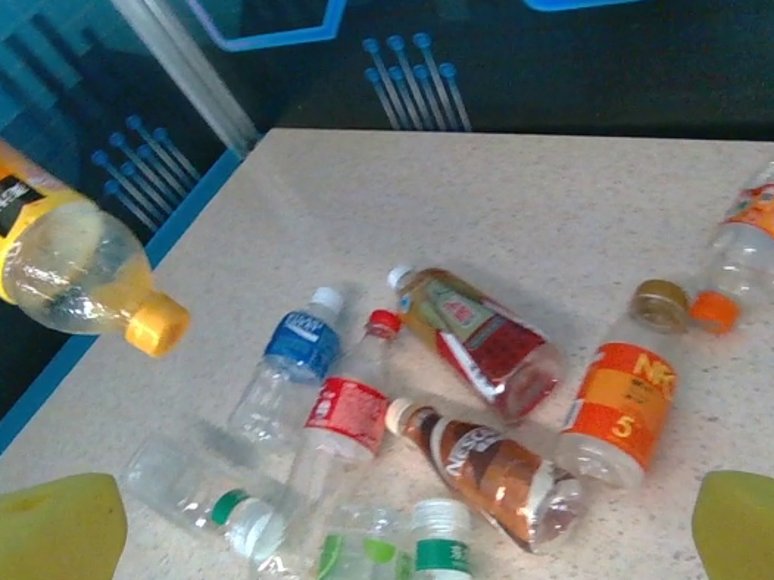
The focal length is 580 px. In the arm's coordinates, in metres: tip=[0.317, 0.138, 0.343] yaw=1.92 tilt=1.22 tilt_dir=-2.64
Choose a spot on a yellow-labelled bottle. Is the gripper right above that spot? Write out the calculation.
Yellow-labelled bottle: pixel (28, 236)
Going straight down, the gripper lands: below the image
Offset right in the image ≈ -0.207 m
Offset up in the image ≈ 0.170 m
Image right, in the arm's axes = (cos(yaw), sin(yaw)) = (cos(1.92), sin(1.92)) = (-0.342, 0.940)
Image up, in the arm's axes = (-sin(yaw), cos(yaw)) = (-0.940, -0.342)
Move = offset right × image right + offset up × image up = -0.207 × (-0.342, 0.940) + 0.170 × (-0.940, -0.342) = (-0.089, -0.253) m
New position = tip + move = (0.317, 0.138) + (-0.089, -0.253) = (0.228, -0.115) m
Length of the move = √((-0.089)² + (-0.253)²) = 0.268 m
Lined up (within 0.02 m)? 0.268 ≥ 0.02, so no
